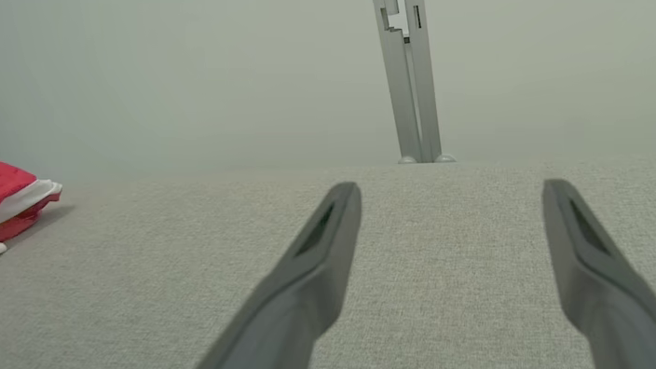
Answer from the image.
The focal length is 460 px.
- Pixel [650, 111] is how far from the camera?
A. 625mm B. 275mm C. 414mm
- A
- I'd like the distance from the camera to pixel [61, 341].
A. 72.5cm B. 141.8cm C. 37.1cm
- C
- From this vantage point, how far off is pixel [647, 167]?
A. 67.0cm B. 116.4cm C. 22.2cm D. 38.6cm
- D
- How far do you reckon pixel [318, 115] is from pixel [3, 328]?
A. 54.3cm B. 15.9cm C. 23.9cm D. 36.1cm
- A
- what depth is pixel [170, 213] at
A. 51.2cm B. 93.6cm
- A
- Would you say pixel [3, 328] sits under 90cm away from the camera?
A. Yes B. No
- A
